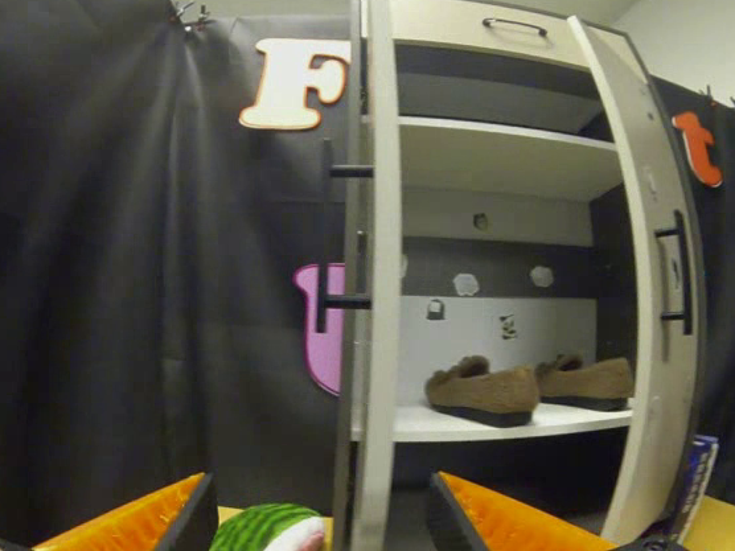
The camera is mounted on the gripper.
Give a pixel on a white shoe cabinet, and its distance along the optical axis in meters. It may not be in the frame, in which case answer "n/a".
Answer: (496, 157), 0.630 m
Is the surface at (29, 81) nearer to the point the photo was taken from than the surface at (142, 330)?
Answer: yep
